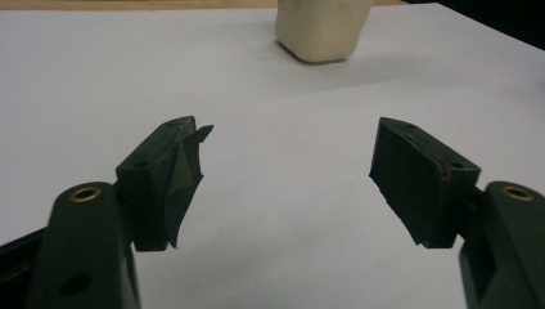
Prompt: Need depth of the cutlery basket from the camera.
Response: no cutlery basket in view

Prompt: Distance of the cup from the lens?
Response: 0.282 m

